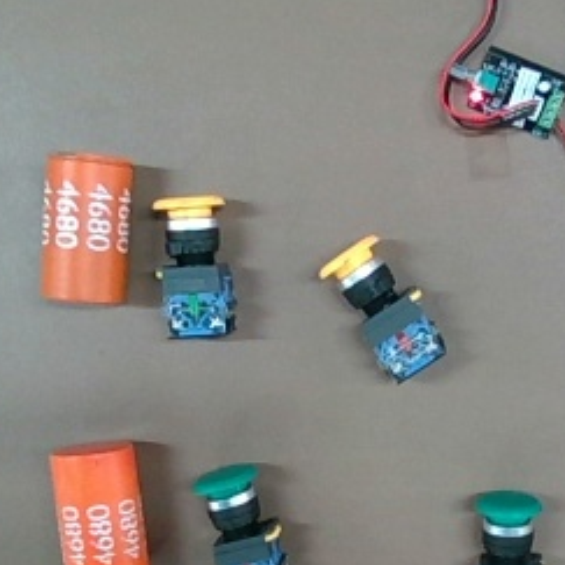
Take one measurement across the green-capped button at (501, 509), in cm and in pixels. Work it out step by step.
Physical size: about 3.5 cm
Edges: (477, 509), (540, 509)
Size in the image = 540 - 477 = 63 px
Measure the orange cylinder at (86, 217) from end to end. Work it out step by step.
Physical size: about 8.0 cm
Edges: (82, 303), (90, 154)
Size in the image = sqrt((90 - 82)^2 + (303 - 154)^2) = 149 px
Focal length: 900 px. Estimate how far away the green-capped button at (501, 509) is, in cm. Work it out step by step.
Depth = focal length * physical size / size in the image = 900 * 3.5 / 63 = 50.0 cm
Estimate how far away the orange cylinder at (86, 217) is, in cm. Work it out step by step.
Depth = focal length * physical size / size in the image = 900 * 8.0 / 149 = 48.3 cm
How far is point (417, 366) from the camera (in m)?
0.498
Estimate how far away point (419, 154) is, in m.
0.510
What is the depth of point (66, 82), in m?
0.512
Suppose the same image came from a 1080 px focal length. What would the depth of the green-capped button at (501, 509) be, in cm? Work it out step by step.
Depth = focal length * physical size / size in the image = 1080 * 3.5 / 63 = 60.0 cm
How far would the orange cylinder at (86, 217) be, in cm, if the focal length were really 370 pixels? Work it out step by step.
Depth = focal length * physical size / size in the image = 370 * 8.0 / 149 = 19.9 cm
